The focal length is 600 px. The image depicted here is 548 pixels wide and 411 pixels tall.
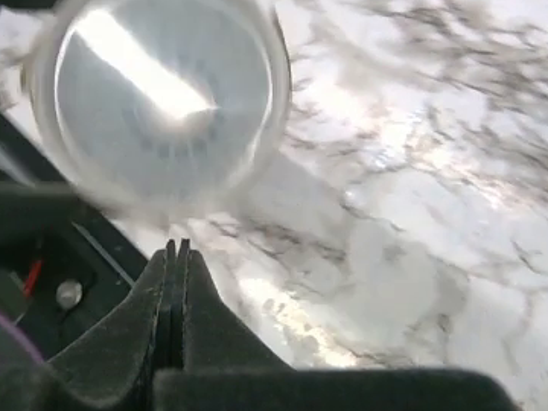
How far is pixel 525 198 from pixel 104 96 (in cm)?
35.9

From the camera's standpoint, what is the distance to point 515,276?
43.1cm

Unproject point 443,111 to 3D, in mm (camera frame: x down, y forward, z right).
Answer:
(-71, 468, 127)

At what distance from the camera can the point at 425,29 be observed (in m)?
0.483

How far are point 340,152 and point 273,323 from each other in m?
0.149

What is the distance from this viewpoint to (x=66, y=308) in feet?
1.902

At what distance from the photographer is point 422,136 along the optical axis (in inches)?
18.56

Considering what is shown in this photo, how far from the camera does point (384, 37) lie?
49.6cm

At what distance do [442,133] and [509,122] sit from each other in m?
0.046

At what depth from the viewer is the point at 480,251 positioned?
0.442m

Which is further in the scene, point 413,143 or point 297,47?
point 297,47

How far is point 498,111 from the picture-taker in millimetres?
452

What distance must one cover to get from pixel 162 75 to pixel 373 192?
34.8 cm

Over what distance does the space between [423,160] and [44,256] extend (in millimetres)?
386

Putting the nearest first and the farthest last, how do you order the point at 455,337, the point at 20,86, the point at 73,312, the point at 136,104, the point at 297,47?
the point at 136,104 → the point at 455,337 → the point at 297,47 → the point at 73,312 → the point at 20,86

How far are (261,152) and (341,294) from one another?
333mm

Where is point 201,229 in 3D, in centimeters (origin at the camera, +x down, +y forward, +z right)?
(2.1, 53.7, -6.6)

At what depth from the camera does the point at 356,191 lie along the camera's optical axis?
19.10 inches

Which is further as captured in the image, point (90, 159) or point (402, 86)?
point (402, 86)

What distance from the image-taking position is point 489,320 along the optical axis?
0.433m

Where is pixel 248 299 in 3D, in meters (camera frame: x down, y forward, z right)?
(0.078, 0.508, -0.022)

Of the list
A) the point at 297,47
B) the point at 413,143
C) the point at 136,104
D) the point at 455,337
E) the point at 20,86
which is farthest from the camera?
the point at 20,86

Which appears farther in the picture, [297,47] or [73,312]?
[73,312]
